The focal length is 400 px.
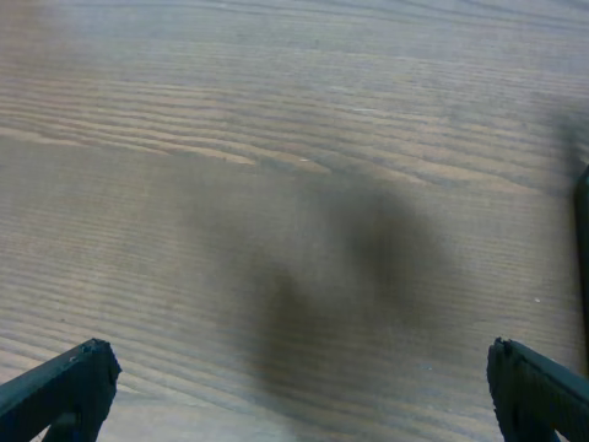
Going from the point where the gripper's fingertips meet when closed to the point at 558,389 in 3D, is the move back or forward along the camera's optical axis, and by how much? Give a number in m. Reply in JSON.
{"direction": "back", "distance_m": 0.027}

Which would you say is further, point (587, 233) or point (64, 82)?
point (64, 82)

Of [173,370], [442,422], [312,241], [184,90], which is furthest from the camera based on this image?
[184,90]

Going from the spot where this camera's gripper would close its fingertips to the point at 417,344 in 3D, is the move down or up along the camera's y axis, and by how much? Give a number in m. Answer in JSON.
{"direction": "down", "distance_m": 0.045}

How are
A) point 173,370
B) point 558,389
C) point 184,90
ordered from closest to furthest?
point 558,389
point 173,370
point 184,90

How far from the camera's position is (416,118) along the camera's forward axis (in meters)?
0.337

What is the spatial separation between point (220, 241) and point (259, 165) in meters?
0.072

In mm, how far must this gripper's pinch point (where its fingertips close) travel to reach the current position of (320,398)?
165

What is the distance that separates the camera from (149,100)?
1.214ft

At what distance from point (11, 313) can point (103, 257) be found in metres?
0.072

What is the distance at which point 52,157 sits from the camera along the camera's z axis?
346 mm

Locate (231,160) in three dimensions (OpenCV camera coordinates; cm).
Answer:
(-5.2, -5.0, 33.1)

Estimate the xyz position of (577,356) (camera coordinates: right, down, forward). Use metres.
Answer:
(0.175, 0.084, 0.242)

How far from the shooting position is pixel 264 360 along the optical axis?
0.254 metres

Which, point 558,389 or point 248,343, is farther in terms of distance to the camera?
point 248,343

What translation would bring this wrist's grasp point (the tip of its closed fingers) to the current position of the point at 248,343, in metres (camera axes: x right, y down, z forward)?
(-0.030, 0.046, 0.165)

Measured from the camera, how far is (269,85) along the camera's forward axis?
14.47 inches

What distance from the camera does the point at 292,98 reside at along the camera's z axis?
35.8cm

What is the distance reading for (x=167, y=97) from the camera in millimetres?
370

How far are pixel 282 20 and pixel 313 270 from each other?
0.276 meters

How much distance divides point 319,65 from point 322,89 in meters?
0.030

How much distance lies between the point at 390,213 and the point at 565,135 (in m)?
0.162

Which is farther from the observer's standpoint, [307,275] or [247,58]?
[247,58]

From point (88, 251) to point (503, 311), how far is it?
0.975 ft

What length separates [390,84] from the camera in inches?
14.07

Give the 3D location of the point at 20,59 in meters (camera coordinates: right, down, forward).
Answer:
(-0.285, -0.168, 0.412)

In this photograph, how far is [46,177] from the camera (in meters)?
0.336
